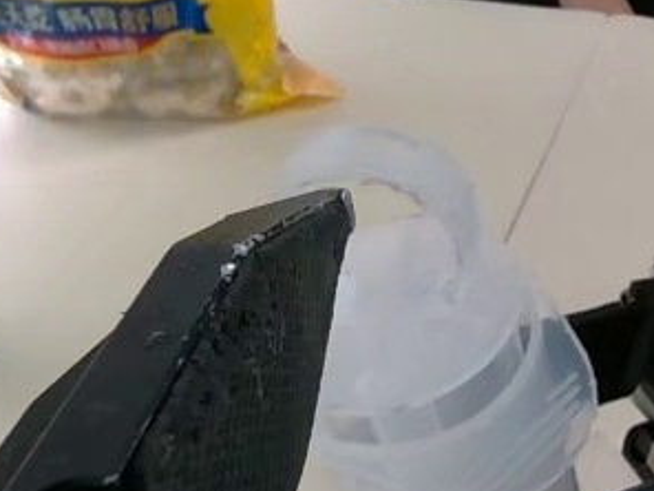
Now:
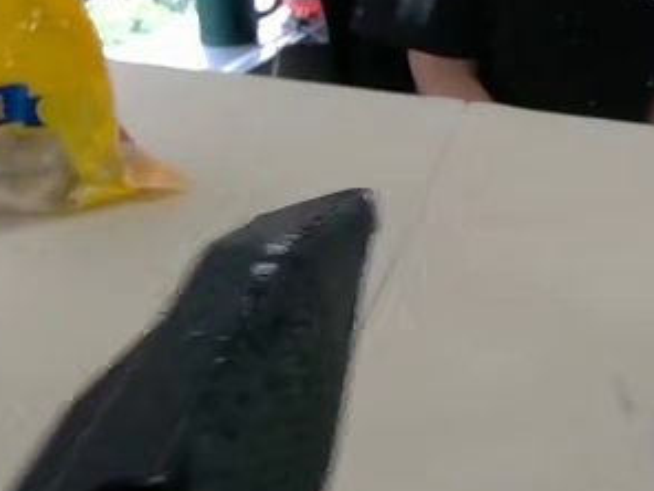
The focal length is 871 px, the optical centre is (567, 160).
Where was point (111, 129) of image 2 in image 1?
[271, 37]
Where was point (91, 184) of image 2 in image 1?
[254, 91]
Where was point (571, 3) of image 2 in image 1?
out of view
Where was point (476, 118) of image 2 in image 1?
[619, 31]
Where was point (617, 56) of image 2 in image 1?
out of view
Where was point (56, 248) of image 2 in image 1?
[226, 150]
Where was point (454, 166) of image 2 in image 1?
[599, 76]
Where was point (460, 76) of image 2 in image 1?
out of view
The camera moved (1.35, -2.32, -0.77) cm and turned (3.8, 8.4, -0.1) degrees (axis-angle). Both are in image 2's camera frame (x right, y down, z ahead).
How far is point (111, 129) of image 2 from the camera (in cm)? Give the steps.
Match in image 1: (271, 37)
Lens distortion: small
With the camera's turn undone = (271, 37) rotated by (-3.8, -8.4, 0.1) degrees = (123, 89)
Parallax in y = 89 - 129 = -40 px
Pixels from centre = 89 - 160 = -71 px
Depth = (focal length * move down - pixels from centre * move ahead) / parallax = (871 * (-2.32) - (-71) * (-0.77)) / (-40) = (-2020.72 - 54.67) / (-40) = -2075.39 / (-40) = 51.9 cm
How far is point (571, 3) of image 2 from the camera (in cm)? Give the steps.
Match in image 1: out of view, so can't triangulate
Depth ≈ 93.4 cm
